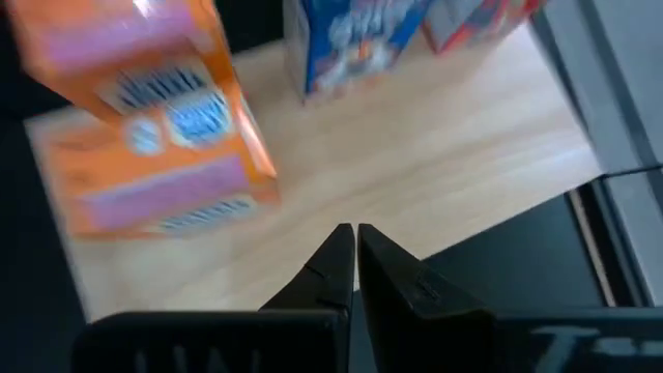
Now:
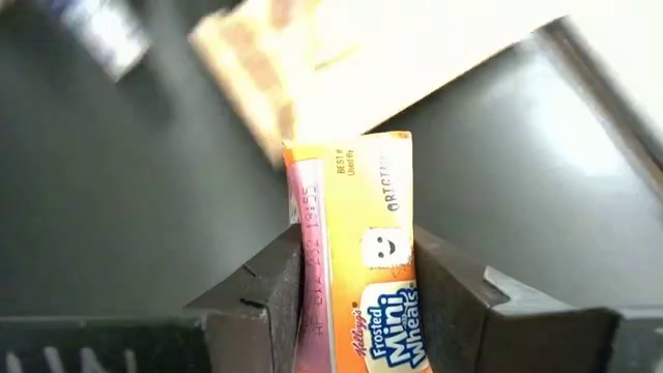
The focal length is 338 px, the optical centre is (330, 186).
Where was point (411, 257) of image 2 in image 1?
moved
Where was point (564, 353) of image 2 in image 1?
on the gripper
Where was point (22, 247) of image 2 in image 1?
out of view
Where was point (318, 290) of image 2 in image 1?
moved
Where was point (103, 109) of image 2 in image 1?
out of view
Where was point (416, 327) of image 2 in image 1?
moved
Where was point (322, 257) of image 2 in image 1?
moved
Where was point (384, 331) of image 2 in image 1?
out of view
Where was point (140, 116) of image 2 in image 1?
out of view
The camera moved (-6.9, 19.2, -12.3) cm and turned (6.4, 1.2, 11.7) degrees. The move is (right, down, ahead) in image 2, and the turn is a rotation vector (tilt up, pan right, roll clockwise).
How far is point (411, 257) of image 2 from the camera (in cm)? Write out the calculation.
Match in image 1: it moved, so can't triangulate
Estimated depth ≈ 9.0 cm
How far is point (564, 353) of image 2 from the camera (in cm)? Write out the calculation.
Match in image 1: it moves with the camera, so can't triangulate
Estimated depth ≈ 4.3 cm
